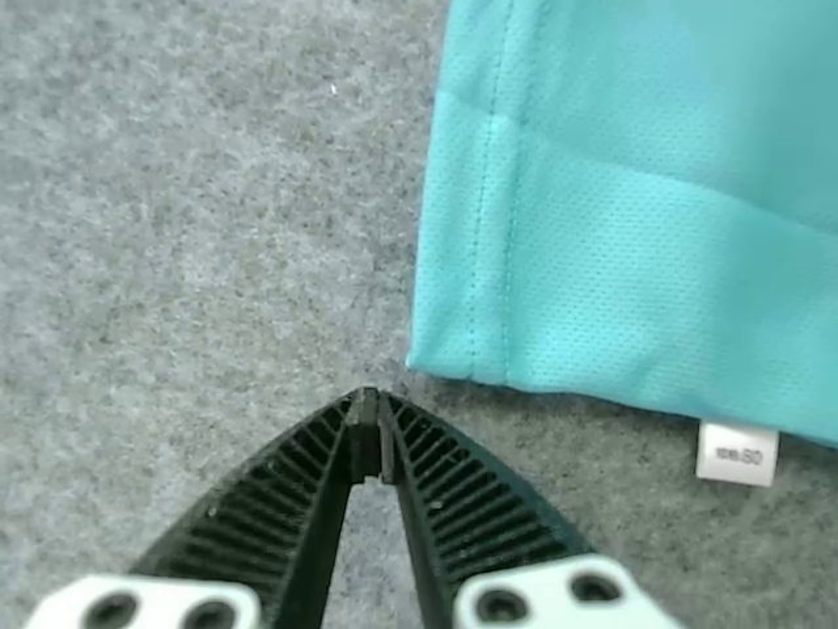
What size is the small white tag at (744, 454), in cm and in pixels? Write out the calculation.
True span ≈ 1.5 cm
Endpoints: (699, 450), (775, 458)
Span in the image = √((775 - 699)² + (458 - 450)²) = 76 px
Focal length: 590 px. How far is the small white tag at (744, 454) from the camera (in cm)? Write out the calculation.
Distance from the camera = focal length × true span / span in the image = 590 × 1.5 / 76 = 11.6 cm
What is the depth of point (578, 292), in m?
0.116
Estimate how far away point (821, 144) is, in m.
0.114
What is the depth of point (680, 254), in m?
0.114
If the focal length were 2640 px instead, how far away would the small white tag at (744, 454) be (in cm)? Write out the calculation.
Distance from the camera = focal length × true span / span in the image = 2640 × 1.5 / 76 = 52.1 cm
